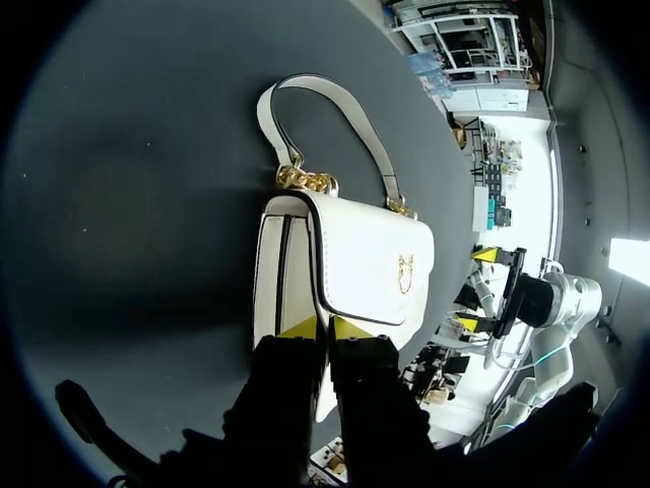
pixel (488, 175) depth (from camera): 146in.
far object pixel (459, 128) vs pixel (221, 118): Pixel (459, 128).
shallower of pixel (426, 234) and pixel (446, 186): Pixel (426, 234).
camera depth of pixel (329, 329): 4in.
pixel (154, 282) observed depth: 3in.
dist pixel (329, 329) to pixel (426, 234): 6in.
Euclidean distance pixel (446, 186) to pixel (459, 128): 191in.
